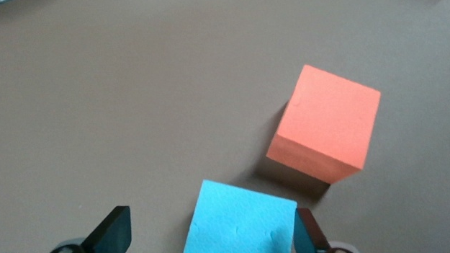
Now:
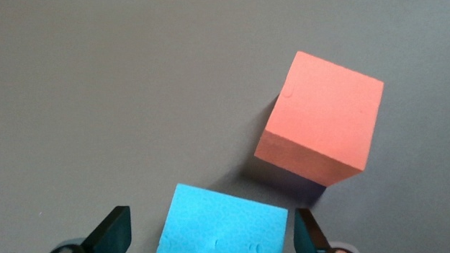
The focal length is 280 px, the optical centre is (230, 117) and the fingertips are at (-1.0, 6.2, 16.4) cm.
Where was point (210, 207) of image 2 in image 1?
[231, 199]
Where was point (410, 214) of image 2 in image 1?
[406, 209]
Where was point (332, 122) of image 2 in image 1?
[334, 127]
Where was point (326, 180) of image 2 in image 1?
[330, 178]
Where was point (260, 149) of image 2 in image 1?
[271, 151]
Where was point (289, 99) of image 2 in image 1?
[297, 107]
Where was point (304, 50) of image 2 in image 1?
[310, 62]
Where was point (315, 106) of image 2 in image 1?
[320, 113]
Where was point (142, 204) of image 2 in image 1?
[169, 198]
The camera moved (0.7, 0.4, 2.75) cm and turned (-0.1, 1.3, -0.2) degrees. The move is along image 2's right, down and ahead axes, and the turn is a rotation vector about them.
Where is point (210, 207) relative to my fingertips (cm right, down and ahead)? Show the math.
Same point in image 1: (231, 199)
Lens distortion: small
With the camera's turn undone = (231, 199) rotated by (0.1, -1.3, 0.2) degrees = (224, 198)
Shift in x = 224 - 210 = 14 px
Pixels from centre = 224 - 230 = -6 px
Depth = (focal length · move right - pixels from centre · move ahead) / shift = (280 · 0.7 - (-6) · 2.75) / 14 = (196 - (-16.5)) / 14 = 212.5 / 14 = 15.2 cm
Right of the camera = (x - centre x) · depth / focal length = (210 - 230) · 15.2 / 280 = -1.1 cm
Down from the camera = (y - centre y) · depth / focal length = (207 - 117) · 15.2 / 280 = 4.9 cm
From the fingertips = (right, down, depth) - fingertips = (-1.1, 4.9, 15.2) - (-1.0, 6.2, 16.4) = (-0.1, -1.3, -1.2) cm
Between the fingers? maybe
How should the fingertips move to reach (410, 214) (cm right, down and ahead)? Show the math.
Same point in image 1: (406, 209)
Lens distortion: small
With the camera's turn undone = (406, 209) rotated by (0.1, -1.3, 0.2) degrees = (397, 208)
Shift in x = 397 - 410 = -13 px
Pixels from centre = 397 - 230 = 167 px
Depth = (focal length · move right - pixels from centre · move ahead) / shift = (280 · 0.7 - 167 · 2.75) / (-13) = (196 - 459.25) / (-13) = -263.25 / (-13) = 20.2 cm
Right of the camera ≈ 13.1 cm
Down from the camera ≈ 7.1 cm
From the fingertips = (right, down, depth) - fingertips = (13.1, 7.1, 20.2) - (-1.0, 6.2, 16.4) = (14.1, 0.9, 3.8) cm
Between the fingers? no
